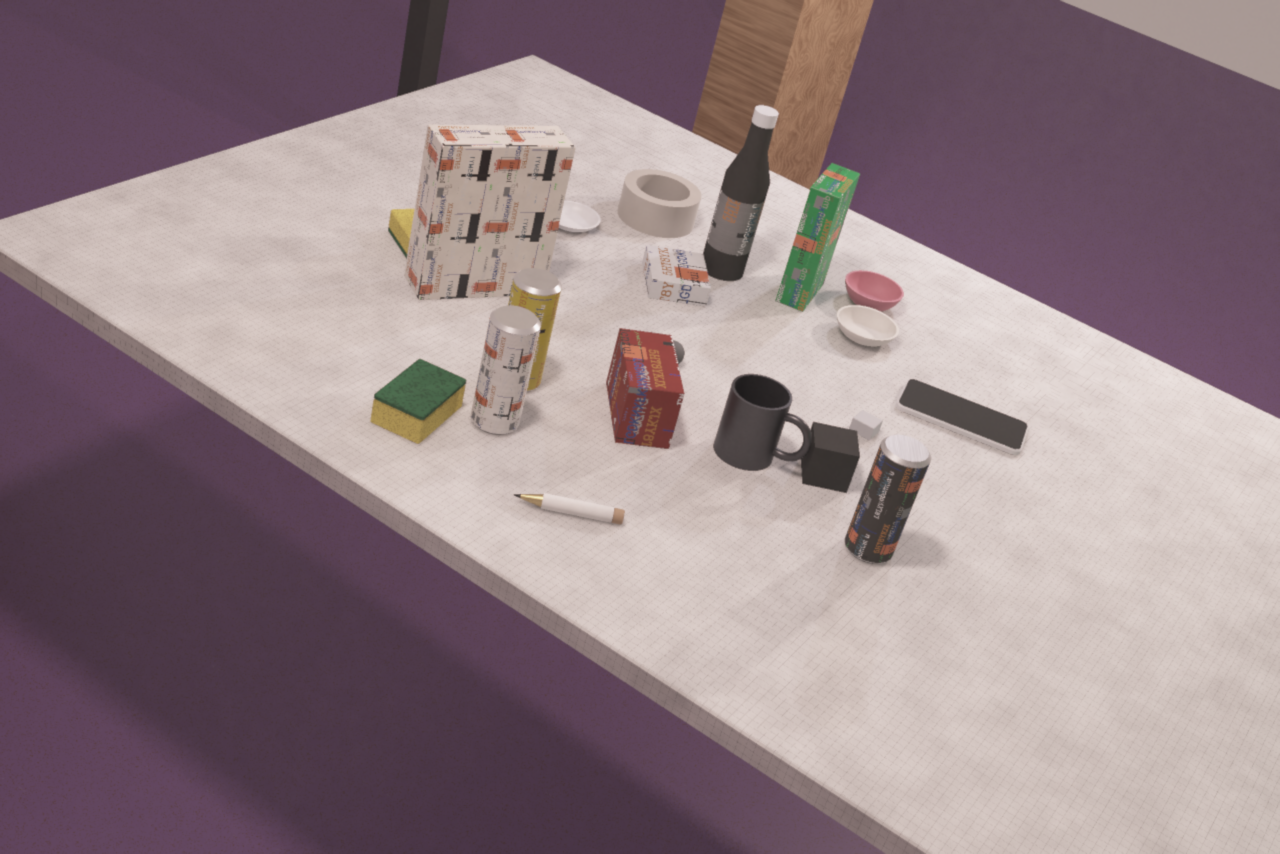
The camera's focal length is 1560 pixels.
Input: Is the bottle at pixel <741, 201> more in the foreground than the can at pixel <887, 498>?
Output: no
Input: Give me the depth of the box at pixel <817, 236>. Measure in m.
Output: 1.98 m
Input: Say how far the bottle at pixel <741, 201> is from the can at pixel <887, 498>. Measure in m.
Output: 0.57 m
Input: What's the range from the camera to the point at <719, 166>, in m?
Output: 2.35 m
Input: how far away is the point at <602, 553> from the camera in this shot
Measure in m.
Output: 1.54 m
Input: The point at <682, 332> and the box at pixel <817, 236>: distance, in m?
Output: 0.22 m
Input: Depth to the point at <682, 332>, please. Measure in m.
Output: 1.92 m
